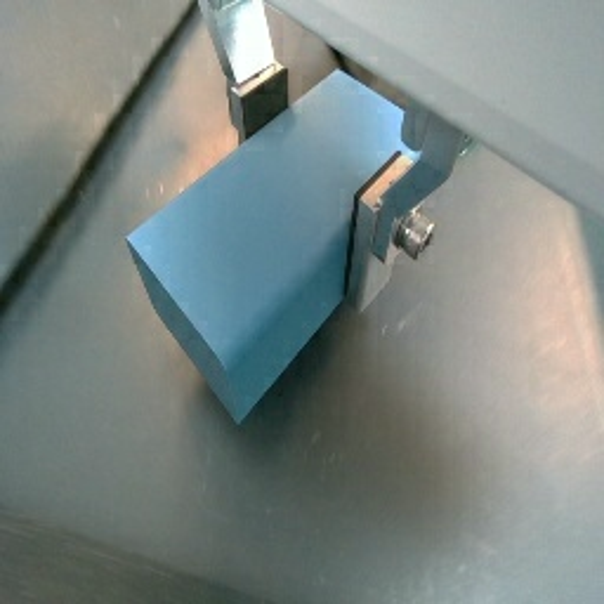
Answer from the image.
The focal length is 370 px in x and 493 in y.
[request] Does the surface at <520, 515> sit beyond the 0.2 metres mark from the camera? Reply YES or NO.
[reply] NO.
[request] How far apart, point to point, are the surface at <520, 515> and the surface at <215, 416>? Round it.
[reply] 0.11 metres.
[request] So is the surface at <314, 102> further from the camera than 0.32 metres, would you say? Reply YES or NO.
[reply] NO.
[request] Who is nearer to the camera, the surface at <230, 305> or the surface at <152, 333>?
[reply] The surface at <230, 305>.
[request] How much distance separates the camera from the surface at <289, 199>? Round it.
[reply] 0.13 metres.
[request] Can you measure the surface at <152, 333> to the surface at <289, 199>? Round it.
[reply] 0.08 metres.
